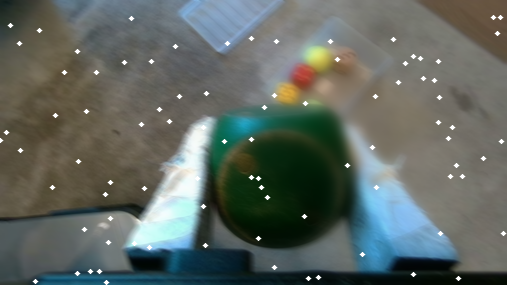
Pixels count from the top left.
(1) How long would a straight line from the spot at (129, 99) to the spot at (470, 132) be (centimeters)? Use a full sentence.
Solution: The estimated distance from the spot at (470, 132) to the spot at (129, 99) is 90.5 centimetres.
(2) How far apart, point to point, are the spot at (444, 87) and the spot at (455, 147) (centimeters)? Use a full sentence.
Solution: The distance of the spot at (444, 87) from the spot at (455, 147) is about 16.1 centimetres.
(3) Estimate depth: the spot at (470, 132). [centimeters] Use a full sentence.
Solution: The spot at (470, 132) appears at a camera distance of 63.5 centimetres.
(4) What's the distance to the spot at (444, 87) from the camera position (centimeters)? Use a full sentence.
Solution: As far as I can tell, the spot at (444, 87) is 65.9 centimetres from the camera.
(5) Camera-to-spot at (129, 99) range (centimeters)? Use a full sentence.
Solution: The photo places the spot at (129, 99) at a depth of 70.2 centimetres.
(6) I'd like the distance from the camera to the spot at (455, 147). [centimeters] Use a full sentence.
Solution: Relative to the camera, the spot at (455, 147) sits at a depth of 63.0 centimetres.
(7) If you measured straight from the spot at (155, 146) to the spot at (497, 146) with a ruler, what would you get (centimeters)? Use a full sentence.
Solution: The spot at (497, 146) lies at a distance from the spot at (155, 146) of about 87.1 centimetres.
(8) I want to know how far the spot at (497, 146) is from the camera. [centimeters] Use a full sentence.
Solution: The range from the camera to the spot at (497, 146) is 62.6 centimetres.
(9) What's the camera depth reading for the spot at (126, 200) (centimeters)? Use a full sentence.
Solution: From the lens, the spot at (126, 200) is about 65.1 centimetres away.
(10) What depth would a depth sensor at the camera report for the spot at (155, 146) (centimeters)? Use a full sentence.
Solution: Seen from the camera, the spot at (155, 146) lies at a depth of 67.3 centimetres.
